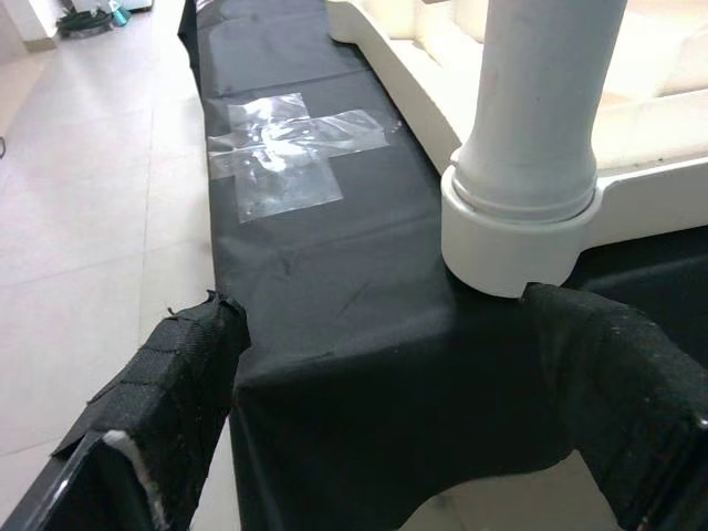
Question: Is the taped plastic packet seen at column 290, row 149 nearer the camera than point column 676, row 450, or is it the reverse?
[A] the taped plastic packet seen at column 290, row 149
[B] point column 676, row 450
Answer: B

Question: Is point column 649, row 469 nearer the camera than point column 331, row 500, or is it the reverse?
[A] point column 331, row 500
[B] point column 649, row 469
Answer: B

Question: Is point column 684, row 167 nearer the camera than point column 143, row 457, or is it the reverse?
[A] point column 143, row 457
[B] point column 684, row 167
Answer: A

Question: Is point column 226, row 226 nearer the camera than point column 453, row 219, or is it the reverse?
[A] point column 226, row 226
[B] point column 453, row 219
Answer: B

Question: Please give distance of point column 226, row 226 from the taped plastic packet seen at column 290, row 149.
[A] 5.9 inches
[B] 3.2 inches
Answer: B

